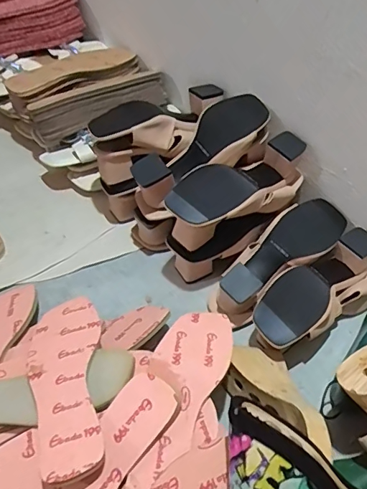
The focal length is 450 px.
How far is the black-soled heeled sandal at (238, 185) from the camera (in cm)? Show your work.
Edge pixels: (166, 208), (305, 148)
Real size ≈ 22.4 cm
Apparent size = sqrt((305 - 166)^2 + (208 - 148)^2) = 151 px
Distance from the camera = focal length * real size / apparent size = 450 * 22.4 / 151 = 66.8 cm
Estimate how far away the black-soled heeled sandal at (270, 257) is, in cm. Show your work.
Edge pixels: (223, 314), (333, 205)
Real size ≈ 23.7 cm
Apparent size = sqrt((333 - 223)^2 + (314 - 205)^2) = 155 px
Distance from the camera = focal length * real size / apparent size = 450 * 23.7 / 155 = 68.8 cm
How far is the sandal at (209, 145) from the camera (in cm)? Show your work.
Edge pixels: (139, 197), (264, 103)
Real size ≈ 23.9 cm
Apparent size = sqrt((264 - 139)^2 + (197 - 103)^2) = 156 px
Distance from the camera = focal length * real size / apparent size = 450 * 23.9 / 156 = 68.9 cm
